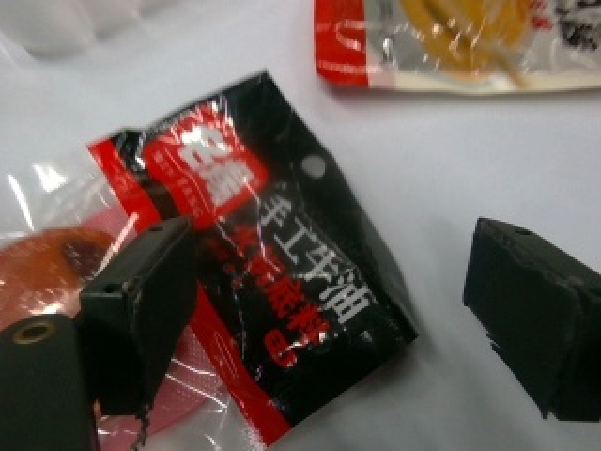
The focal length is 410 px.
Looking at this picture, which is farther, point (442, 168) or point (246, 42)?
point (246, 42)

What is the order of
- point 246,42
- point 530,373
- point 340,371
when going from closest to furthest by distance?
point 530,373
point 340,371
point 246,42

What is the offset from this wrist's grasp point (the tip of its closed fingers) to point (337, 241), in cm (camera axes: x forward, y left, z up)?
(0.5, -0.4, 0.2)

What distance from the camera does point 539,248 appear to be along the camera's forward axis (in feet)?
0.257

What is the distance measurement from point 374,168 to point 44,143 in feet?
0.438

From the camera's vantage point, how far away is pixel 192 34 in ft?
0.638

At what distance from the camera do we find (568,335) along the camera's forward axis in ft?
0.211

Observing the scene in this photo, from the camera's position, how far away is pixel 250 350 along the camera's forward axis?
0.105 m

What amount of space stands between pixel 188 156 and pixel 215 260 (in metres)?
0.042

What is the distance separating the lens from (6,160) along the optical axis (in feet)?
0.526

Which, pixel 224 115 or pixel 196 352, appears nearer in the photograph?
pixel 196 352

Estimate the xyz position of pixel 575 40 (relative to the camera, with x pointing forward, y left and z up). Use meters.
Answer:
(0.157, -0.105, 0.070)

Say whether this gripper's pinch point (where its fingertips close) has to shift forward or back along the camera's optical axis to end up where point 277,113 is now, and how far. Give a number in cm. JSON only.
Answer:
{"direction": "forward", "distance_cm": 2.8}

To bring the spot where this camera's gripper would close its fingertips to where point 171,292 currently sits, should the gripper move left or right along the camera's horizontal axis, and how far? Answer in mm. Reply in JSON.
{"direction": "left", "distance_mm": 32}

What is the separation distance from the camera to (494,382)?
0.360 ft

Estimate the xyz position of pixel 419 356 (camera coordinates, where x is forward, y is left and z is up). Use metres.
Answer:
(0.114, -0.033, -0.036)

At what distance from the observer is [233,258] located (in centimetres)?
11.8

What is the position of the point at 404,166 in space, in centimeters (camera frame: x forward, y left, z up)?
(14.8, -3.7, 2.1)

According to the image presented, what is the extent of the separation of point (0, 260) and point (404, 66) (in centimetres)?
14.8

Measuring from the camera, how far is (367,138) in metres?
0.155

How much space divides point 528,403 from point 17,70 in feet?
0.793

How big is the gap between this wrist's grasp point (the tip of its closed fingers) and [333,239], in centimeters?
0.6

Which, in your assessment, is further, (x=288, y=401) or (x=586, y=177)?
(x=586, y=177)

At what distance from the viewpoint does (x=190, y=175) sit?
0.444 feet

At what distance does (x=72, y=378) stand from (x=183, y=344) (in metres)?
0.058

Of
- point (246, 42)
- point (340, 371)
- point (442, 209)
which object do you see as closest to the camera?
point (340, 371)

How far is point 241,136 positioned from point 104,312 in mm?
90
